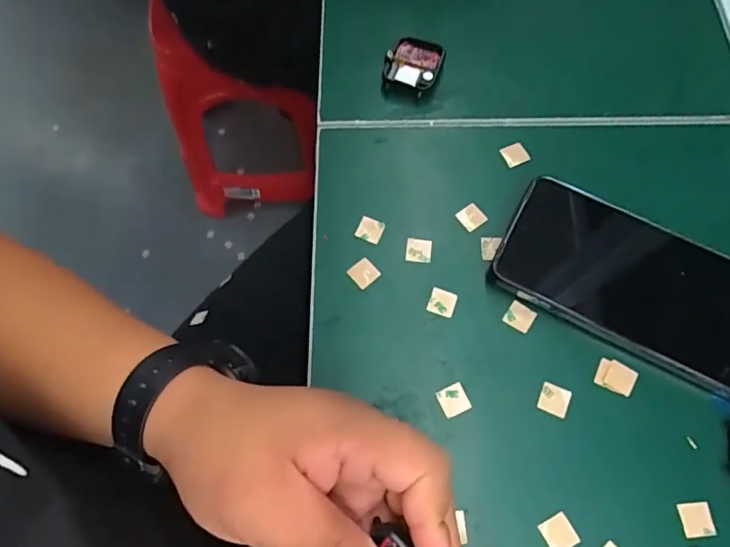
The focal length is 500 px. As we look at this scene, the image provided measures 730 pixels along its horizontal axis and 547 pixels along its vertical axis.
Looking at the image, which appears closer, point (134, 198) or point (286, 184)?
point (286, 184)

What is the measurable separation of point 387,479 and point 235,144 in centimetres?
114.7

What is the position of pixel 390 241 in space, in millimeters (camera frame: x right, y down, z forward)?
(16, -20, 314)

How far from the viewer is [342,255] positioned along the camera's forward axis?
0.312 m

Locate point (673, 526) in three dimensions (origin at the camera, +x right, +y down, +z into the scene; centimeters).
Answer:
(15.5, 12.7, 25.2)

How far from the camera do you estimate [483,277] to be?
30.4cm

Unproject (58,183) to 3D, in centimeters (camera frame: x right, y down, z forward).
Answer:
(-94.4, -27.7, 154.8)

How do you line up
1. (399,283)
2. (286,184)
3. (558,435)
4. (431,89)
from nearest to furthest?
(558,435)
(399,283)
(431,89)
(286,184)

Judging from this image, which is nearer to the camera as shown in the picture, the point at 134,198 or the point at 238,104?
the point at 238,104

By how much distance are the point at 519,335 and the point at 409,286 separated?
0.229ft

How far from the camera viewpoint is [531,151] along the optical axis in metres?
0.334

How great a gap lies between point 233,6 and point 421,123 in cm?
35.0

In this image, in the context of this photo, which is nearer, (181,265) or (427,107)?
(427,107)

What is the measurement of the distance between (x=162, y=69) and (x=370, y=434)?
825 millimetres

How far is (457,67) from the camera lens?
0.353 meters

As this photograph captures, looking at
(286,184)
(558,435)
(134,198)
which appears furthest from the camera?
(134,198)

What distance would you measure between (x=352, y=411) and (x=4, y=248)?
232 mm

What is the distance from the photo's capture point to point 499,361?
0.934ft

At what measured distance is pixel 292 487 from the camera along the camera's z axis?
0.647ft

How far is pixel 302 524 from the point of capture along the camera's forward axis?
0.192 m

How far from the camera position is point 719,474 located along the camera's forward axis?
258mm

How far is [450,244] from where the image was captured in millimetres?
311

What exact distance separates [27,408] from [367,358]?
17.8cm
